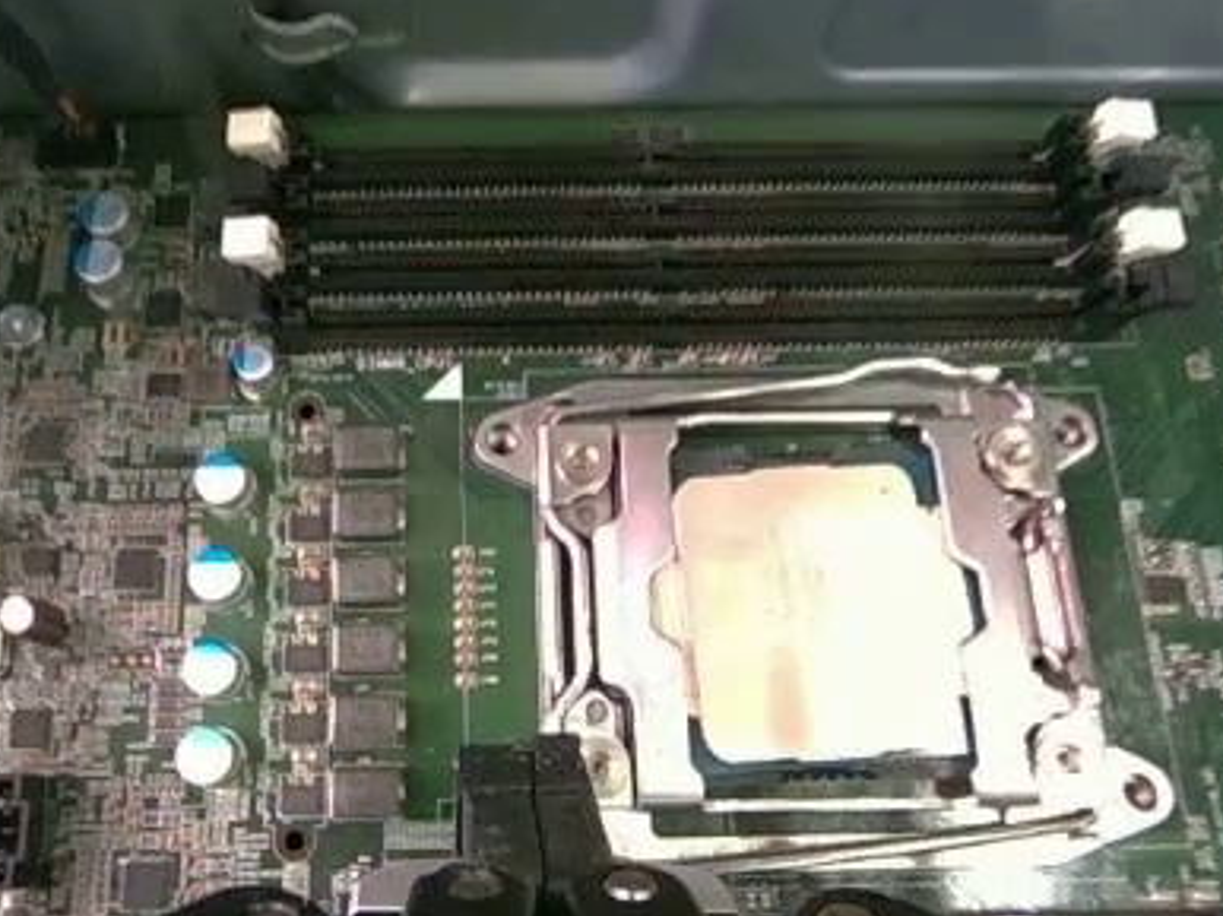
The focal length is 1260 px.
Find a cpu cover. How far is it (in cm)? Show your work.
Position in the image: (815, 613)
Opposite edges: (652, 621), (969, 601)
Apparent span = sqrt((969 - 652)^2 + (621 - 601)^2) = 318 px
True span: about 4.8 cm
Distance from the camera = focal length * true span / apparent span = 1260 * 4.8 / 318 = 19.0 cm
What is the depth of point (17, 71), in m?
0.203
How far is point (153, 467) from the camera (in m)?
0.205
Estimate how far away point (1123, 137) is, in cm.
20.9
